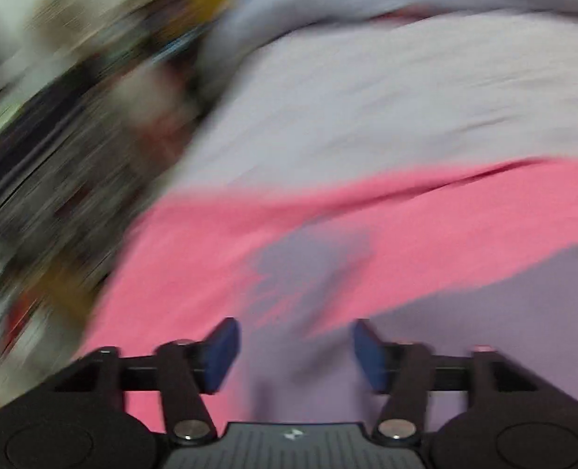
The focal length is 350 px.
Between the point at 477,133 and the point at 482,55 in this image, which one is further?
the point at 482,55

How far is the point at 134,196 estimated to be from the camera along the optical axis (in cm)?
128.0

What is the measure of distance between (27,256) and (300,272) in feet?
3.42

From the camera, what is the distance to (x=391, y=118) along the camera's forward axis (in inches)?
14.29

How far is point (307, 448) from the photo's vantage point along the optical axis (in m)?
0.06

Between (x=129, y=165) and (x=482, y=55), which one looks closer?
(x=482, y=55)

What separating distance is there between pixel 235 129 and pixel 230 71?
42.6 centimetres

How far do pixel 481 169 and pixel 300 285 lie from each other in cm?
18.7

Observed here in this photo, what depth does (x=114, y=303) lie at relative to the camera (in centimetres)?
29.1

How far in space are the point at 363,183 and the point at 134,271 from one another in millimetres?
229

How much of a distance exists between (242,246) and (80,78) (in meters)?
1.13

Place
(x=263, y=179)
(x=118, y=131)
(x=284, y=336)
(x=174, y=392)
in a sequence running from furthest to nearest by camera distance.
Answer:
(x=118, y=131)
(x=263, y=179)
(x=284, y=336)
(x=174, y=392)

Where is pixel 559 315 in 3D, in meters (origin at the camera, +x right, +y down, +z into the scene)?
(0.163, 0.048, 0.161)

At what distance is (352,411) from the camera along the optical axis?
18.3cm

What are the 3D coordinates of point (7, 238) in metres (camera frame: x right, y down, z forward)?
(-0.865, 0.006, 0.816)

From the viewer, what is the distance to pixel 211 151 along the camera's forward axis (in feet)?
1.40

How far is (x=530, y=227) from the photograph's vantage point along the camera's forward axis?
0.22 metres

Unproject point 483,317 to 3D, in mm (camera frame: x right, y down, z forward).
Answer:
(121, 51, 190)

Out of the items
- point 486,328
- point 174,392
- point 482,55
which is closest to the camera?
point 174,392

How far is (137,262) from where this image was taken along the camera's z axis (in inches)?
12.64

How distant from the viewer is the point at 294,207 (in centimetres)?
30.9

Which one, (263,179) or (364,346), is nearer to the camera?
(364,346)

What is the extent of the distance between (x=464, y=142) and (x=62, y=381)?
0.35 metres
